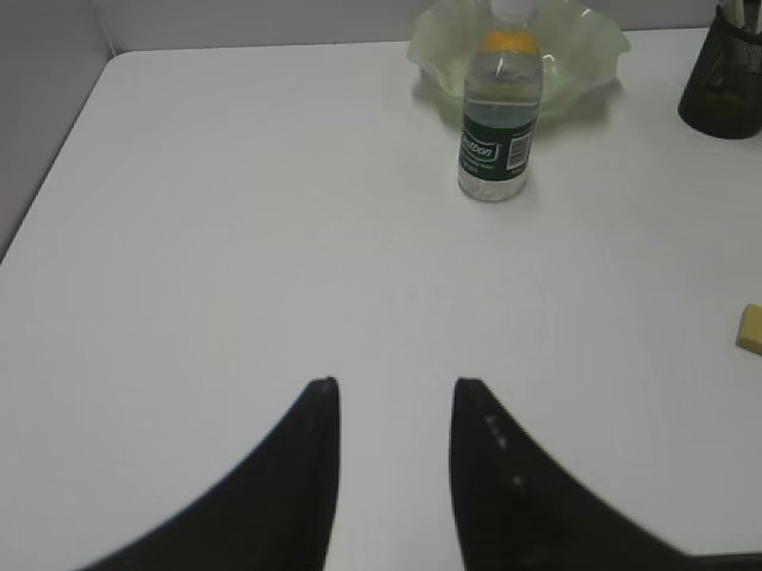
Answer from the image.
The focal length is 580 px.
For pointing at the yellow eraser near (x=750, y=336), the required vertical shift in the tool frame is down.
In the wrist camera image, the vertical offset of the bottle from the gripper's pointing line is 1.8 in up.
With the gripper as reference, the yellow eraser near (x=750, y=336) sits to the right.
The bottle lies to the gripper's right.
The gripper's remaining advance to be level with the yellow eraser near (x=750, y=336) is 9.9 in.
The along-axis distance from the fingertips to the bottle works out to 13.4 in.
